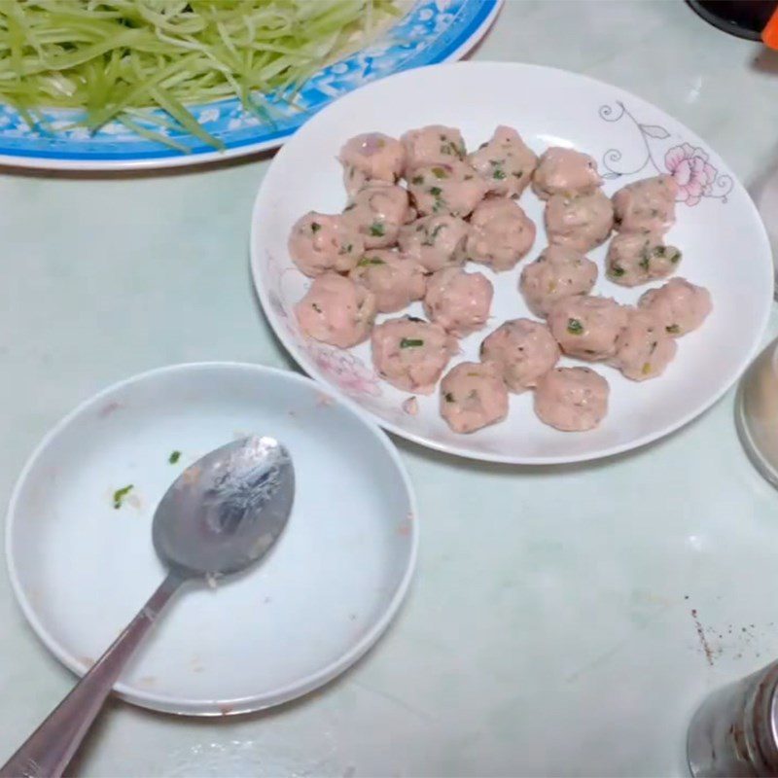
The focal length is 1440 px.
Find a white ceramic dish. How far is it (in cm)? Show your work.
Location: (543, 124)
Edges: (263, 183), (768, 303)
Span in the image = √((768 − 263)² + (303 − 183)²) = 519 px
True span ≈ 22.5 cm
Distance = focal length × true span / span in the image = 1440 × 22.5 / 519 = 62.4 cm
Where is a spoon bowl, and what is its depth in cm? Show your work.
Location: (226, 509)
Edges: (166, 566), (287, 451)
Span in the image = √((287 − 166)² + (566 − 451)²) = 167 px
True span ≈ 6.1 cm
Distance = focal length × true span / span in the image = 1440 × 6.1 / 167 = 52.6 cm
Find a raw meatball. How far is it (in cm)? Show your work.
Location: (411, 353)
Edges: (371, 340), (446, 364)
Span in the image = √((446 − 371)² + (364 − 340)²) = 79 px
True span ≈ 3.2 cm
Distance = focal length × true span / span in the image = 1440 × 3.2 / 79 = 58.3 cm
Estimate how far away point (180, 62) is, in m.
0.65
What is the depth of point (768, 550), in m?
0.56
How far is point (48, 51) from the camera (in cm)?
65.5
